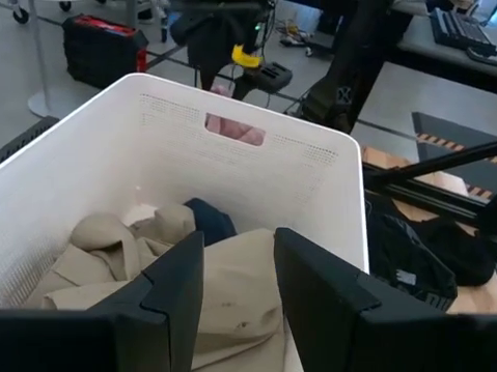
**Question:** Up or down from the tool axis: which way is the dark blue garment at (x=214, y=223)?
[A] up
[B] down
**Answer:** B

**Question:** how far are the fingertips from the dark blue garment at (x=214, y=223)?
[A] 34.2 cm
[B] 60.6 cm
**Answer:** A

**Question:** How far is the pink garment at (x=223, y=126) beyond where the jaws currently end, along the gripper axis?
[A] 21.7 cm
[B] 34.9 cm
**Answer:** B

